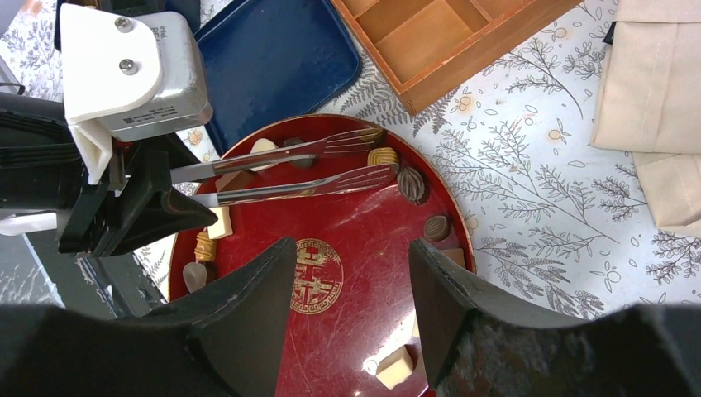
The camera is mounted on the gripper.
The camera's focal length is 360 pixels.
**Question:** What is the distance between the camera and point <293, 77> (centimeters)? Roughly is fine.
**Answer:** Approximately 39 centimeters

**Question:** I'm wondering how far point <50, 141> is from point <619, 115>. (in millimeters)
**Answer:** Approximately 347 millimeters

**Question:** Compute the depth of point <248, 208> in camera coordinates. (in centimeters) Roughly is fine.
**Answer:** Approximately 37 centimeters

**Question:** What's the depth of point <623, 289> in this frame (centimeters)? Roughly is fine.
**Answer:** Approximately 25 centimeters

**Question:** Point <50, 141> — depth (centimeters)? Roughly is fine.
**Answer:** Approximately 17 centimeters

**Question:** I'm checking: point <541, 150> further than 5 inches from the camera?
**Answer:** Yes

